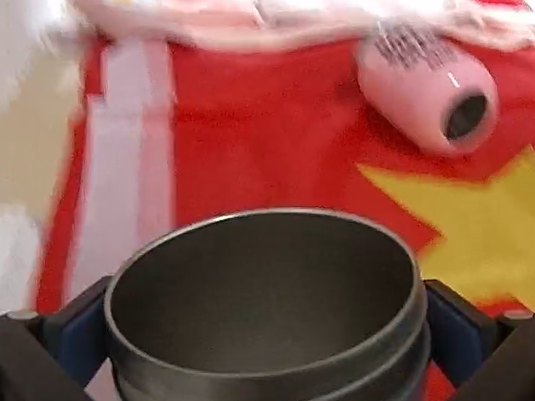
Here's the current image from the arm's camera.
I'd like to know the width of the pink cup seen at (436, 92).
Roughly 0.076 meters.

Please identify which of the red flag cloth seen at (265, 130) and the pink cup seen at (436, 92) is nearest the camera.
The pink cup.

